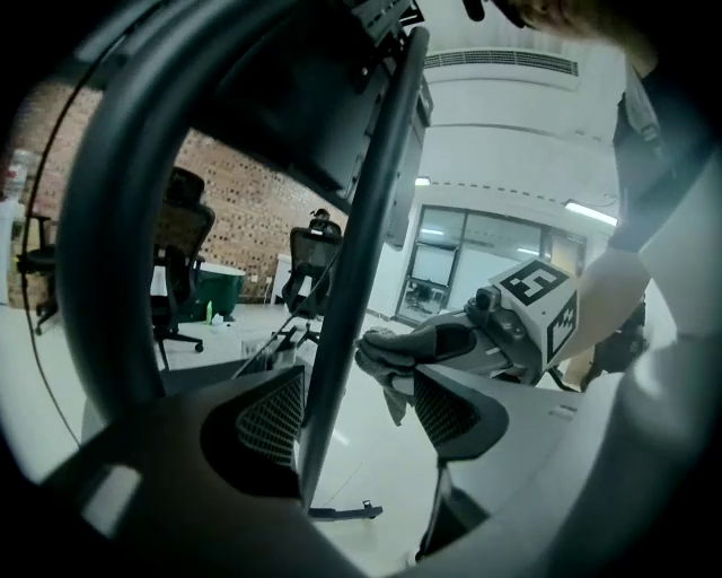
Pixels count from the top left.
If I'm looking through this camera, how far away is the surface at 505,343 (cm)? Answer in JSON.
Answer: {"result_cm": 11.6}
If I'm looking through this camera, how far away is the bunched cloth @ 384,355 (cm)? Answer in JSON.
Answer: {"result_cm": 13.7}
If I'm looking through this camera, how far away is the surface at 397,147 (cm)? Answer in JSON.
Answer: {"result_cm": 17.9}
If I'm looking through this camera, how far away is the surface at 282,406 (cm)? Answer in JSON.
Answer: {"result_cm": 6.1}
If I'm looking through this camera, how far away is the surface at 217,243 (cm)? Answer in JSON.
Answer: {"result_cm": 181.8}
